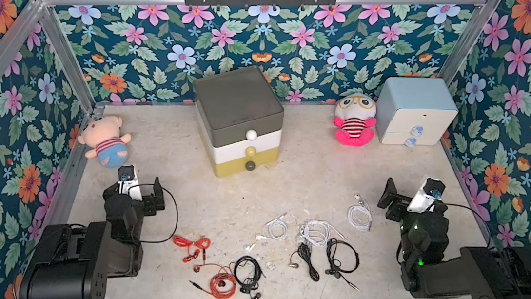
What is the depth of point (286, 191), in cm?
101.2
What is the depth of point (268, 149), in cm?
101.8
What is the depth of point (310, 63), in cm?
114.0
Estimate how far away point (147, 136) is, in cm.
114.6
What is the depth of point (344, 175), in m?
1.046
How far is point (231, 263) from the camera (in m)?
0.867
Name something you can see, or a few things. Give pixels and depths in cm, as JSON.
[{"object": "white blue mini drawer cabinet", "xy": [402, 112], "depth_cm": 100.5}, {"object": "pink pig plush toy", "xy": [102, 133], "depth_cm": 105.9}]
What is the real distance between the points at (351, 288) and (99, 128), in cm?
81.3
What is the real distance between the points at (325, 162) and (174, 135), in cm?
48.2
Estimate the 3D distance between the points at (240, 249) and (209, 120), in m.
0.337
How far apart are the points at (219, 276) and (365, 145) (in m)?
0.586
